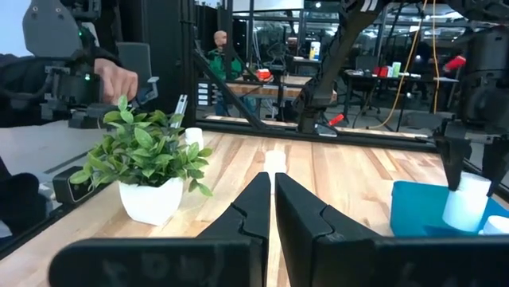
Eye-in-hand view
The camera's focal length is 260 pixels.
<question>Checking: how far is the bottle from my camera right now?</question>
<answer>Roughly 33.6 cm</answer>
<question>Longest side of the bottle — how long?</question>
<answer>Roughly 7.5 cm</answer>
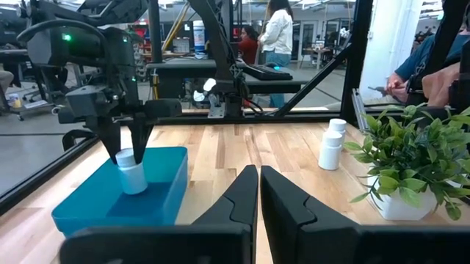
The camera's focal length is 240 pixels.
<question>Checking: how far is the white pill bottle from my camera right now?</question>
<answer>Roughly 39.0 cm</answer>
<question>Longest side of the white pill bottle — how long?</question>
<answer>Roughly 7.5 cm</answer>
